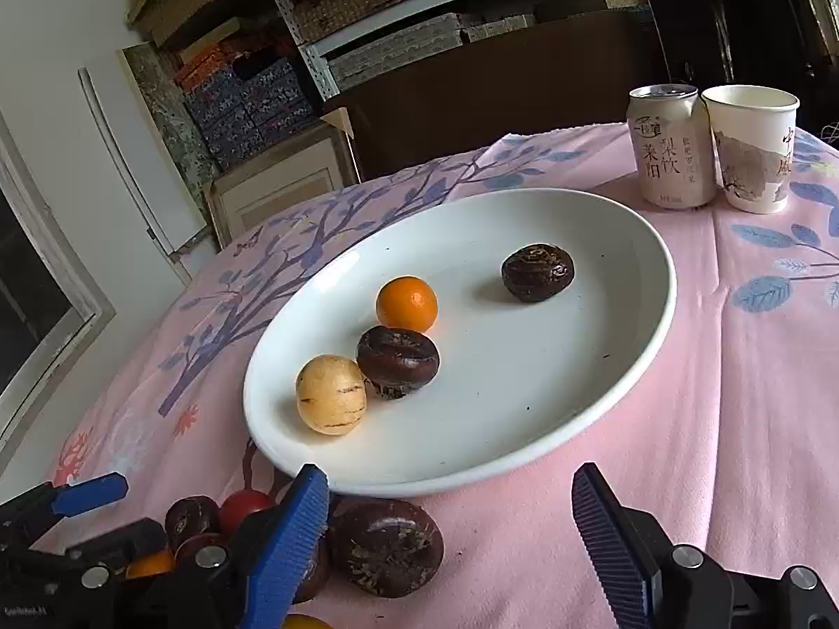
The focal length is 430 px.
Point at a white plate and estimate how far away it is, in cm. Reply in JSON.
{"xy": [525, 377], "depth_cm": 21.1}
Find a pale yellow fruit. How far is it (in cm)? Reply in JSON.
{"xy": [329, 383], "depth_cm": 20.0}
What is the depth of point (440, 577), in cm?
15.7
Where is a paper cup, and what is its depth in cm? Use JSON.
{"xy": [751, 119], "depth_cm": 19.5}
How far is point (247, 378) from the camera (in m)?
0.244
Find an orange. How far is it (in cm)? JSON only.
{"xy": [407, 303], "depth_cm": 24.6}
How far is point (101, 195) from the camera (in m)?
0.993
